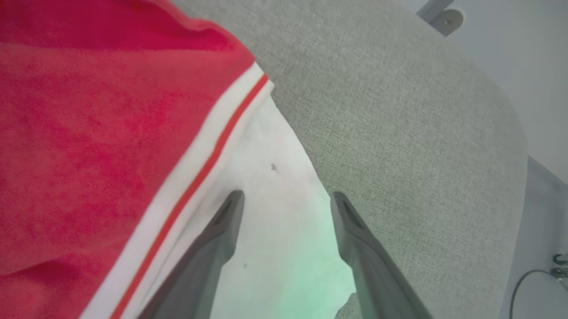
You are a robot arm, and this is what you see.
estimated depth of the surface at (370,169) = 159 mm
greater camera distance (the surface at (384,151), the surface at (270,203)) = the surface at (384,151)
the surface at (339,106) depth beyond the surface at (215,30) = 35 mm
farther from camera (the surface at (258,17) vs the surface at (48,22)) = the surface at (258,17)
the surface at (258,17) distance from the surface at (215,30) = 40 mm
